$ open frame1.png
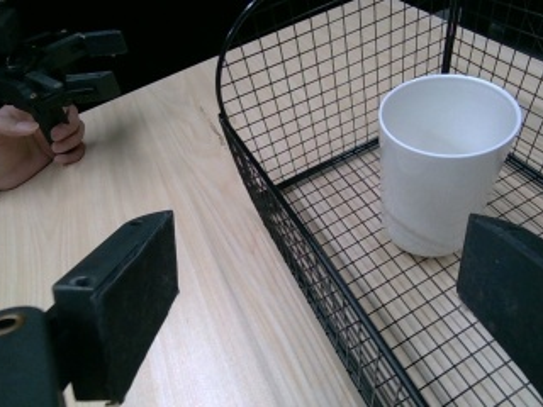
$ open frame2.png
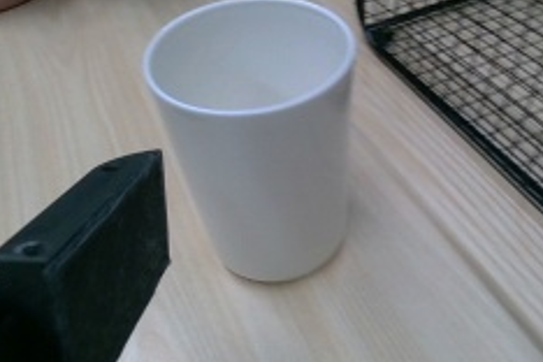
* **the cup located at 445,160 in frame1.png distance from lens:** 18.1cm
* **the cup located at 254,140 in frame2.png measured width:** 6.3cm
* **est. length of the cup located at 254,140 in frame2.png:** 11.4cm
